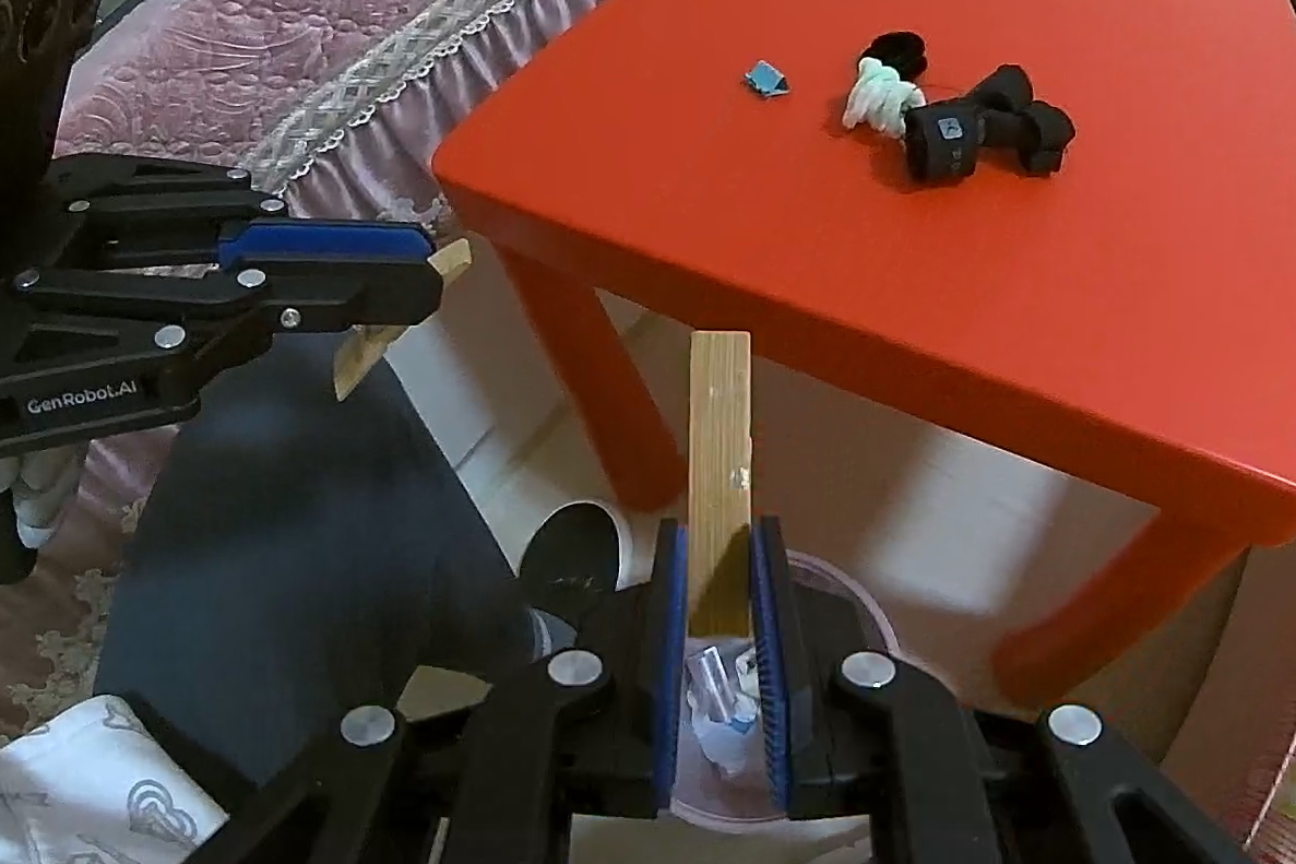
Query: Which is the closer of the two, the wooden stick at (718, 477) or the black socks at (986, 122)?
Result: The wooden stick.
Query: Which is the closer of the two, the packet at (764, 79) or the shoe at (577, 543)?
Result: It looks like the packet is nearer.
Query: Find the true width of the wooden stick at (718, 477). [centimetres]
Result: 1.3 cm wide.
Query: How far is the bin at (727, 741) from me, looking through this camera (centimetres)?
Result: 56.1 cm.
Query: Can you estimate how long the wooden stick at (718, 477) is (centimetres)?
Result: About 6.1 cm, I think.
